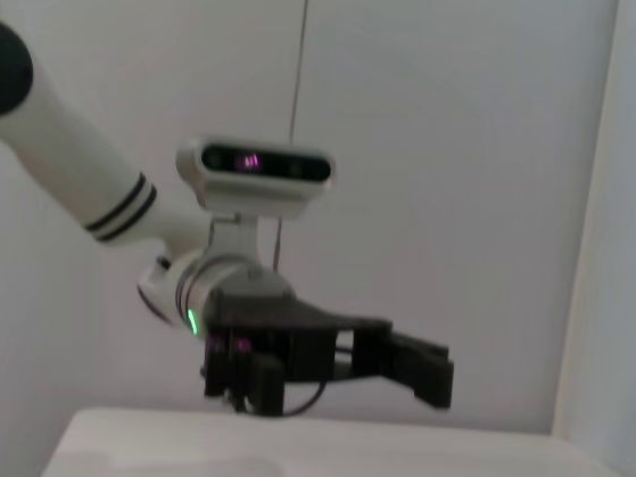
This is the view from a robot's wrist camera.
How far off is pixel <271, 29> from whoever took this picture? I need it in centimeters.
Around 72cm
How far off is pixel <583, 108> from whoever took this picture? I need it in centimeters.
Around 80cm
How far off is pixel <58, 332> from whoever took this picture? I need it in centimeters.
Around 70cm
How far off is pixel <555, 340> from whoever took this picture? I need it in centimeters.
Around 83cm
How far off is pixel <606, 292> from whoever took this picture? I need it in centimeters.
Around 76cm
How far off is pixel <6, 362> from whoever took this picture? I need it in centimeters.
Around 69cm
